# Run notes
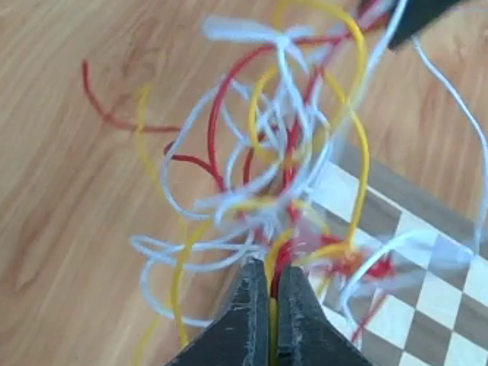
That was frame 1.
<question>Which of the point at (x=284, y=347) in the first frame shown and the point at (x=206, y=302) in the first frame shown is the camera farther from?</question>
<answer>The point at (x=206, y=302) in the first frame shown</answer>
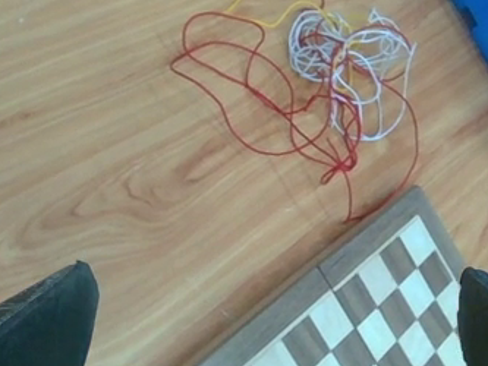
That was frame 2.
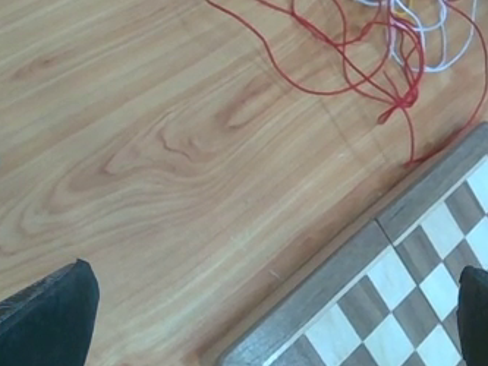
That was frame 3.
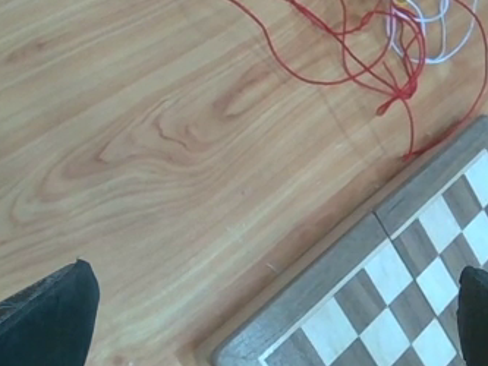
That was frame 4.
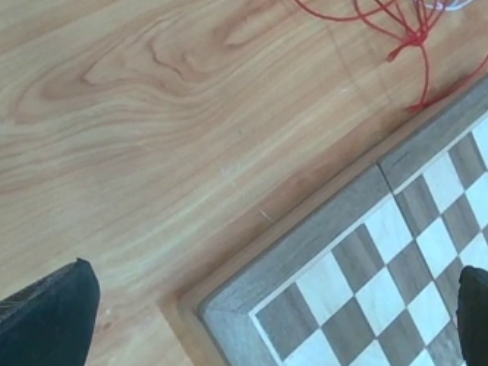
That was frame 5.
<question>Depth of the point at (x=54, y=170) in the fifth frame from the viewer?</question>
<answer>30.2 centimetres</answer>
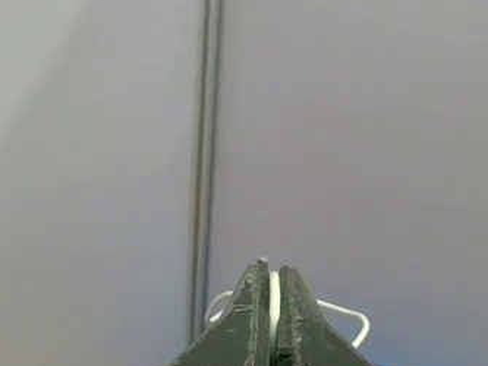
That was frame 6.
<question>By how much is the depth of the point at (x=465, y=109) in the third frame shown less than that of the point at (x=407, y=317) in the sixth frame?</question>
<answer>48.2 centimetres</answer>
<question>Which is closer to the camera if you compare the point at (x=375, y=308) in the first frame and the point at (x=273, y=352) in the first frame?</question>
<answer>The point at (x=273, y=352) in the first frame</answer>
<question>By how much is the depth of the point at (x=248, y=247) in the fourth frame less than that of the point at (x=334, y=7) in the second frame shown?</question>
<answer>20.2 centimetres</answer>
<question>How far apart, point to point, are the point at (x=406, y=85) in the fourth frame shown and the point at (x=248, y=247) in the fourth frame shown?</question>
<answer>18.4 centimetres</answer>
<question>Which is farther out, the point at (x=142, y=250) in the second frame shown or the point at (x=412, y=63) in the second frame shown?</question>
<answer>The point at (x=412, y=63) in the second frame shown</answer>
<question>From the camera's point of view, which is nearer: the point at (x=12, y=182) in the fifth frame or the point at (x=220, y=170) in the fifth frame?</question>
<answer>The point at (x=12, y=182) in the fifth frame</answer>
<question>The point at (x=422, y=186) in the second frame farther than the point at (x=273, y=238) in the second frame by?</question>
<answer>10.5 centimetres</answer>
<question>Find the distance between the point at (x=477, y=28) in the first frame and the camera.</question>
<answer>56.6 centimetres</answer>
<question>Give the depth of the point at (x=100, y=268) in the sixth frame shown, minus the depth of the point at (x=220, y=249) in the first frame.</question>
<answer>49.8 centimetres</answer>
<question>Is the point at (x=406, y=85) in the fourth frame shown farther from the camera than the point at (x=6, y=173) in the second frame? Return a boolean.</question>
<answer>True</answer>
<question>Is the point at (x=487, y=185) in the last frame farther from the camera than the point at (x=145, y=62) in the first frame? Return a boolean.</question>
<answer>True</answer>
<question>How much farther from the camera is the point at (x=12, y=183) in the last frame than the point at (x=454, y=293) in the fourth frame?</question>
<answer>29.4 centimetres</answer>
